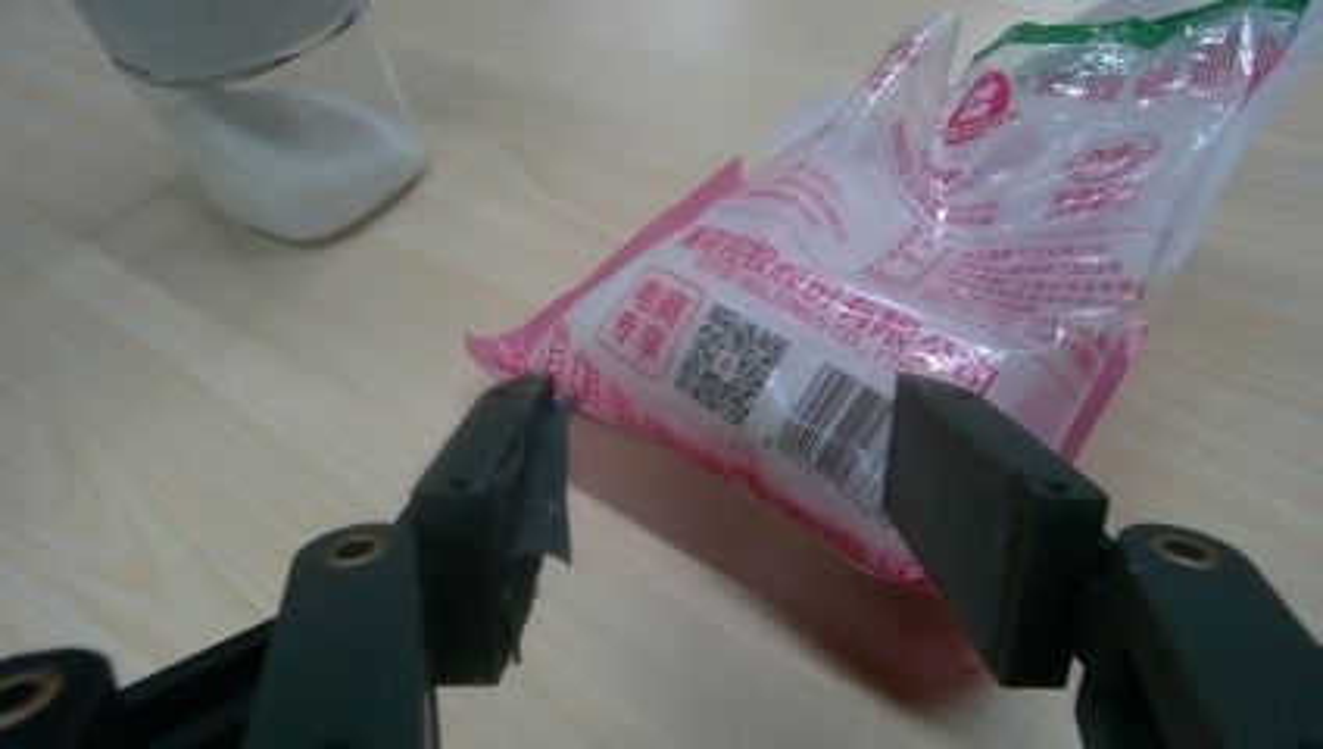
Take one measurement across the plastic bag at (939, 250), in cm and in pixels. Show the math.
Real size ≈ 10.0 cm
Endpoints: (840, 111), (1078, 447)
Apparent size = √((1078 - 840)² + (447 - 111)²) = 412 px
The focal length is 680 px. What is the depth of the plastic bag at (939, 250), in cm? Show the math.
Distance from the camera = focal length × real size / apparent size = 680 × 10.0 / 412 = 16.5 cm
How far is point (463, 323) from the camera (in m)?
0.226
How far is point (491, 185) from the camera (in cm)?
27.5
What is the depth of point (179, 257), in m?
0.261
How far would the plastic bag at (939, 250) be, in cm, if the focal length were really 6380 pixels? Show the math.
Distance from the camera = focal length × real size / apparent size = 6380 × 10.0 / 412 = 154.9 cm
